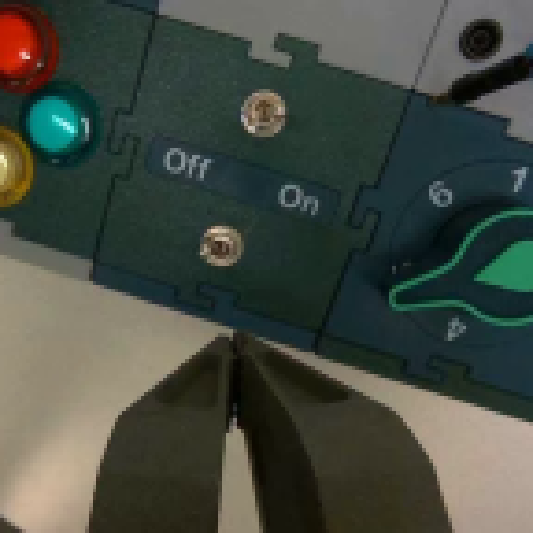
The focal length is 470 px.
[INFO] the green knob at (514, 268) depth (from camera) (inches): 6.4
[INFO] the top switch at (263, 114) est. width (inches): 0.7
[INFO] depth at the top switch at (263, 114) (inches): 7.1
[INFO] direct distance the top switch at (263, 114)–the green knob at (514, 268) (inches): 4.1
